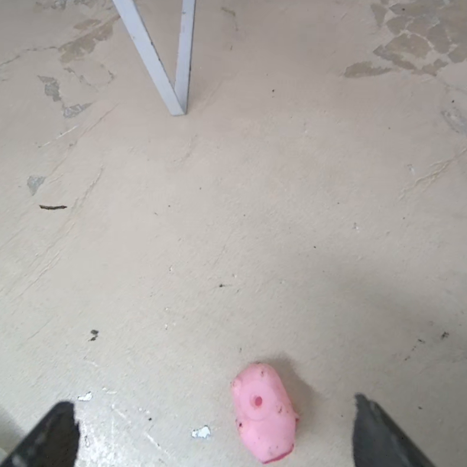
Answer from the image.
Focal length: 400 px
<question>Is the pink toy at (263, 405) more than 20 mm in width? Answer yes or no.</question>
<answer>yes</answer>
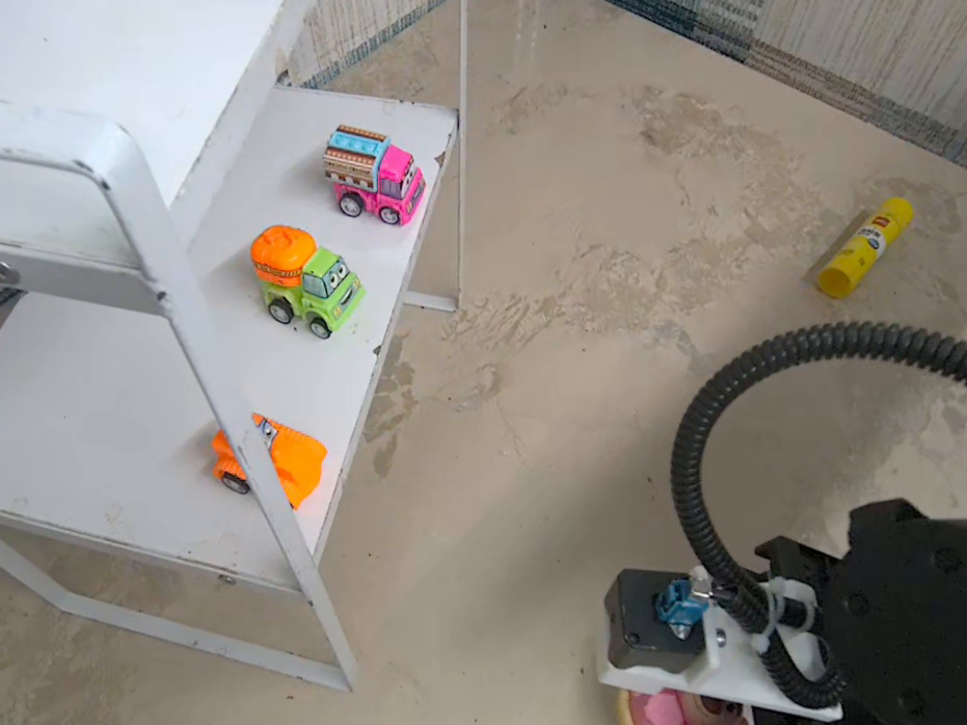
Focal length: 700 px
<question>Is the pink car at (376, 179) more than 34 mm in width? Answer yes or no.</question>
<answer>yes</answer>
